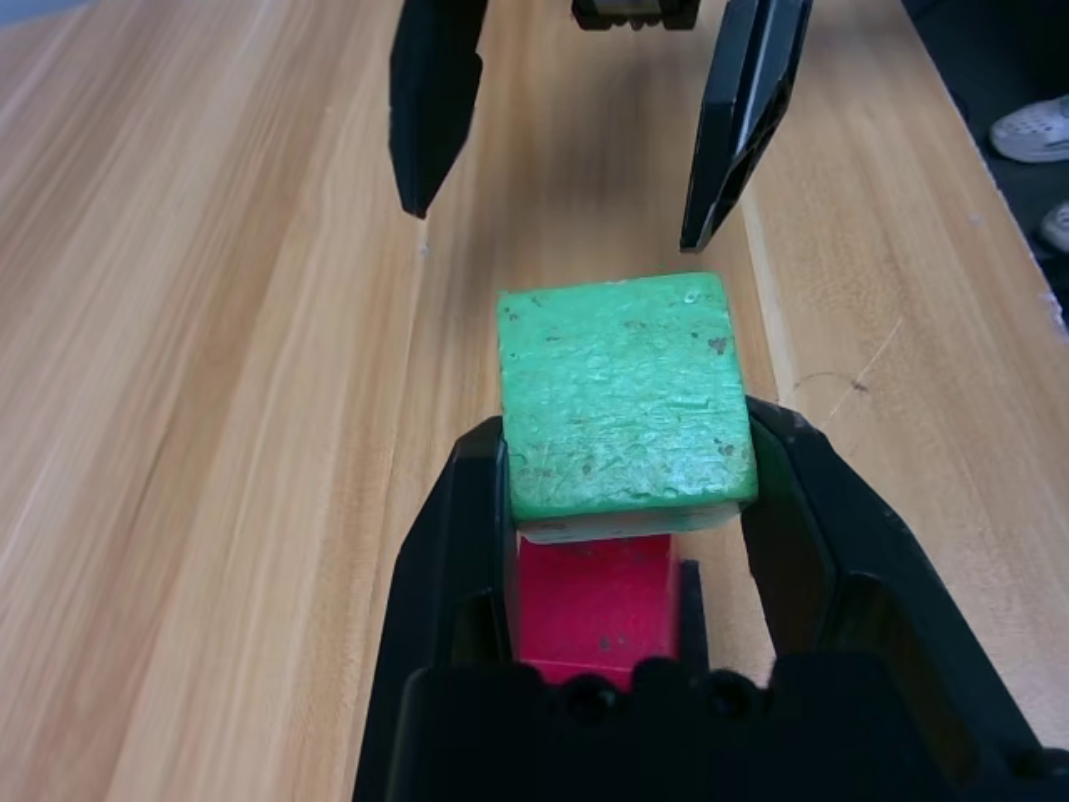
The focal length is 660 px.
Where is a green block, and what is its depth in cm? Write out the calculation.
Location: (622, 380)
Edge pixels: (612, 283), (638, 534)
Apparent size = √((638 - 612)² + (534 - 283)²) = 252 px
Real size ≈ 4.4 cm
Distance from the camera = focal length · real size / apparent size = 660 · 4.4 / 252 = 11.5 cm
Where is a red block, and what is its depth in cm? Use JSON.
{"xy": [598, 602], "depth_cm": 15.8}
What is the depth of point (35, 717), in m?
0.22
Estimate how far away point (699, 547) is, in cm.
19.9
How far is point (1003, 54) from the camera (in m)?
1.21
